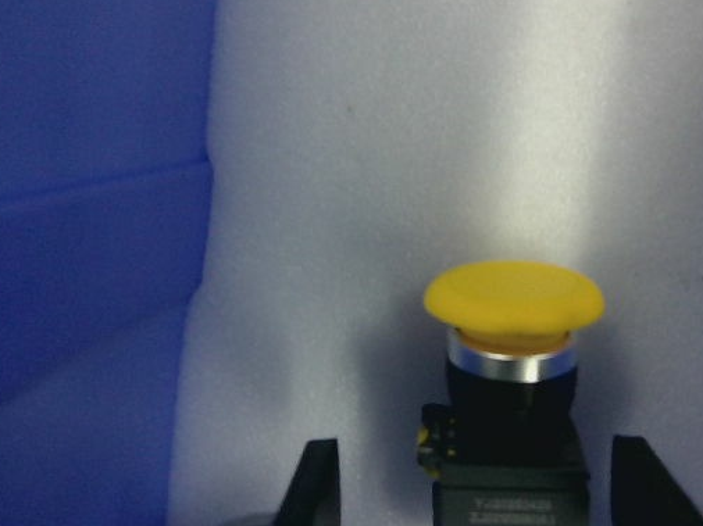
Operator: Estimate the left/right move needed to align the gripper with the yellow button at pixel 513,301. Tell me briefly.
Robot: Just about 9 mm right.
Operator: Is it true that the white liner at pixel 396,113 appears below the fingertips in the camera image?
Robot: No.
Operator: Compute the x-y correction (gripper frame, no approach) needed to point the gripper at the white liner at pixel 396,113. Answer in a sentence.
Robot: It's 20 mm left and 90 mm up in the gripper's frame.
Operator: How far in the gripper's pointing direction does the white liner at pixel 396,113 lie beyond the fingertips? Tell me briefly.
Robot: About 12 mm.
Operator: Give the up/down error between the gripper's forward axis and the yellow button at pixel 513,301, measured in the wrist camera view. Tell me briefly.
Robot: Around 43 mm up, I think.
